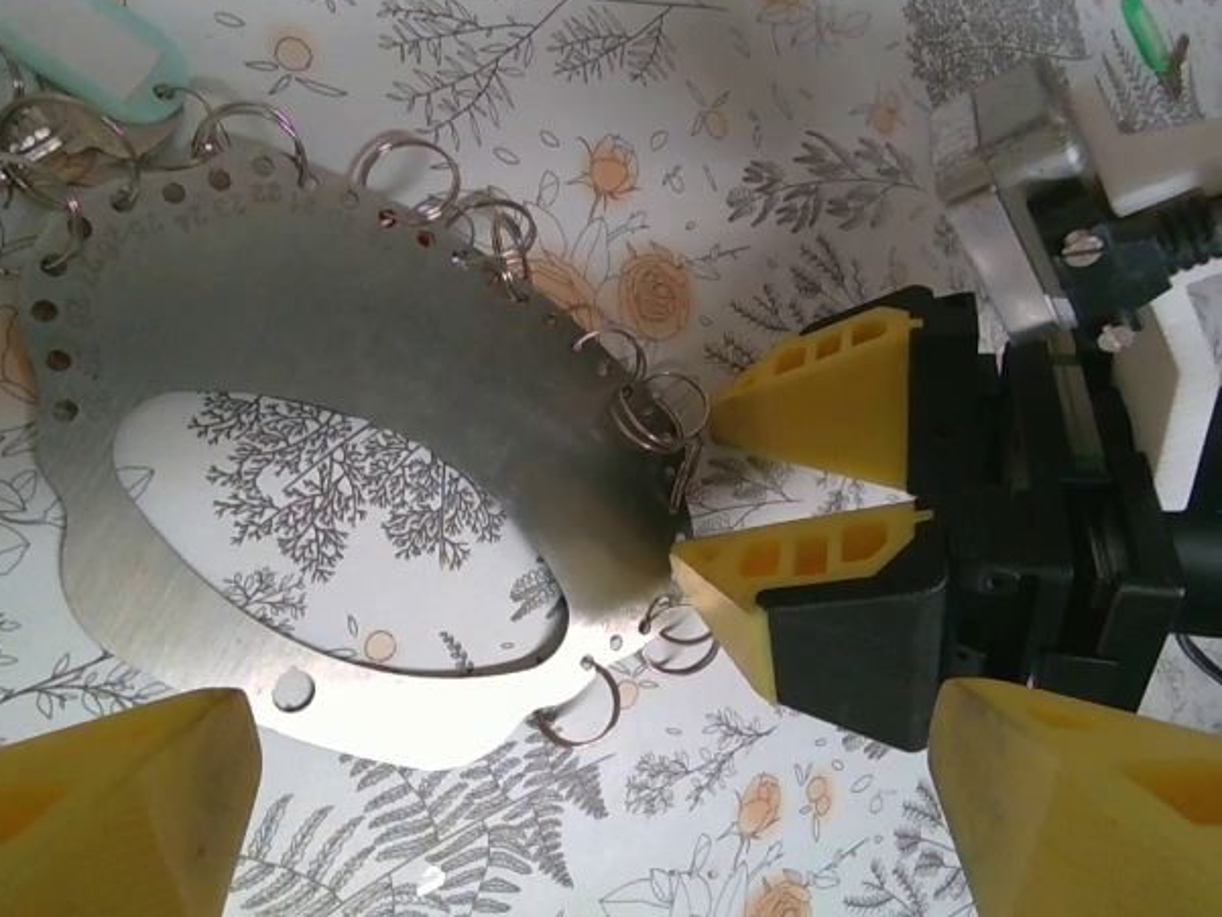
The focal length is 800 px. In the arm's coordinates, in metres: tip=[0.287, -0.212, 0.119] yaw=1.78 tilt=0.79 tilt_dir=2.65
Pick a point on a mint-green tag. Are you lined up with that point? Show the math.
Mint-green tag: pixel (74, 33)
Spot straight below the gripper: (340, 629)
Offset right in the image: about -0.059 m
Offset up in the image: about 0.124 m
Image right, in the arm's axes = (cos(yaw), sin(yaw)) = (cos(1.78), sin(1.78)) = (-0.208, 0.978)
Image up, in the arm's axes = (-sin(yaw), cos(yaw)) = (-0.978, -0.208)
Move = offset right * image right + offset up * image up = -0.059 * (-0.208, 0.978) + 0.124 * (-0.978, -0.208) = (-0.109, -0.083) m
Target = tip + move = (0.287, -0.212) + (-0.109, -0.083) = (0.178, -0.295) m
Distance to move = sqrt((-0.109)^2 + (-0.083)^2) = 0.137 m
Lined up (within 0.02 m)? 0.137 >= 0.02, so no
